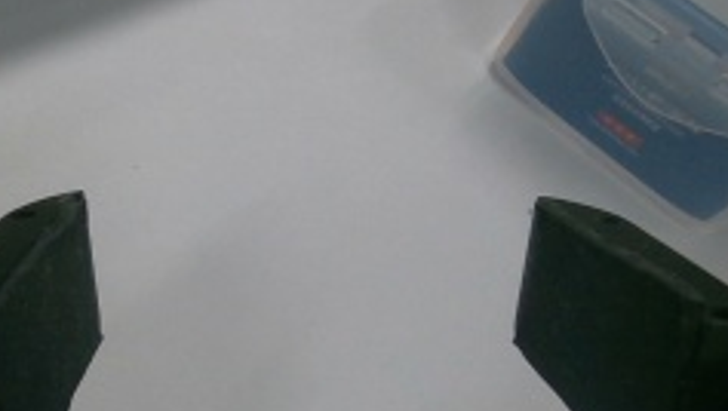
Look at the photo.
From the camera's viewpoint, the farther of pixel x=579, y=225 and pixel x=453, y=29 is pixel x=453, y=29.
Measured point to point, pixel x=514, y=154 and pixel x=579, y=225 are eighteen centimetres apart.
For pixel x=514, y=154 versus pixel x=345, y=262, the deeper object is pixel x=514, y=154.
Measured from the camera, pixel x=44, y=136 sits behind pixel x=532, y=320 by eight centimetres.
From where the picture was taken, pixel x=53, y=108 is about twenty-one centimetres away.
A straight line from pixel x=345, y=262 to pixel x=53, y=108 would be eleven centimetres long.
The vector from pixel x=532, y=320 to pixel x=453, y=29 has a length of twenty-one centimetres.
